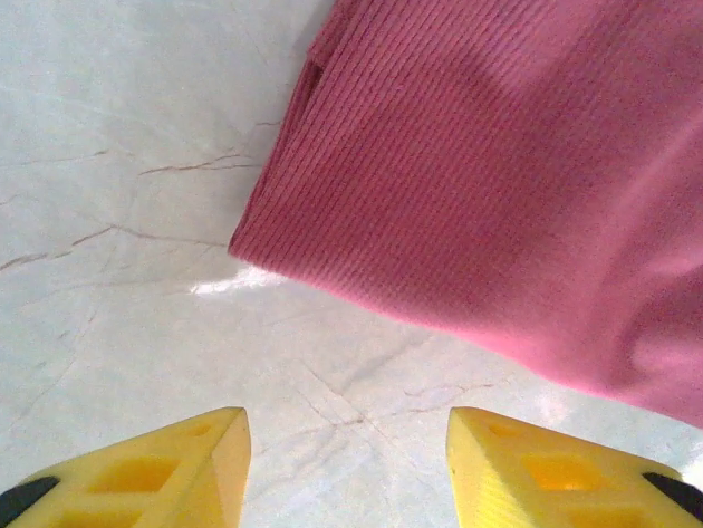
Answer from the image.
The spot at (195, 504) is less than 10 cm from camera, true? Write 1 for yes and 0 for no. 1
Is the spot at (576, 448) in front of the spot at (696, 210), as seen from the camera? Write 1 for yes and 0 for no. 1
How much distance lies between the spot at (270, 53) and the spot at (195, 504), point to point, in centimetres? Roughly 8.6 cm.
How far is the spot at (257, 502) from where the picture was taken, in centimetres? Roughly 16.3 cm.
